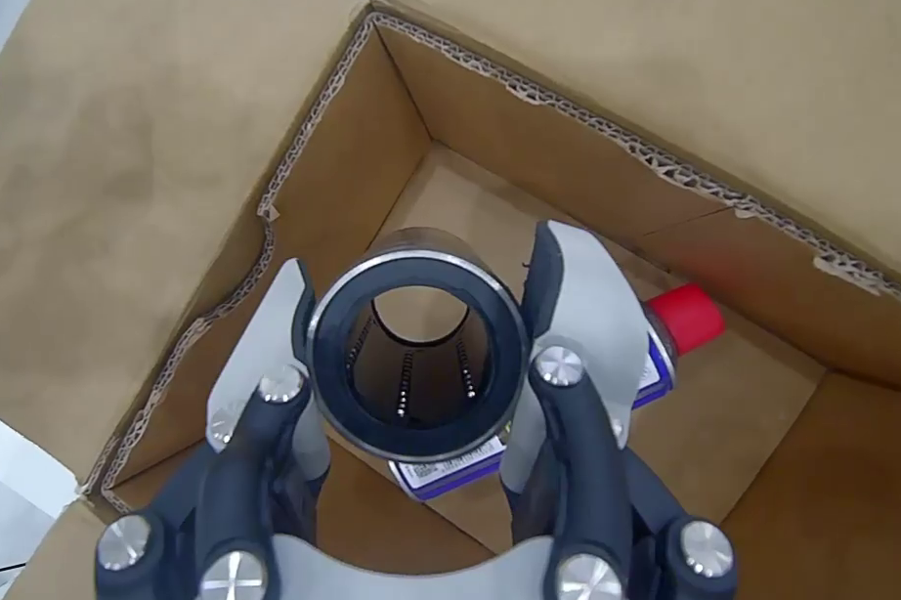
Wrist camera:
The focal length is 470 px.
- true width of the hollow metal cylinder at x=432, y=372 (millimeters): 46
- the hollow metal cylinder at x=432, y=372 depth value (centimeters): 12.8
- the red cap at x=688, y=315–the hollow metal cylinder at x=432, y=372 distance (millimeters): 183
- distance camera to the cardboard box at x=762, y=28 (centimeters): 13.0
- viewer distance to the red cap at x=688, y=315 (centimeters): 24.7
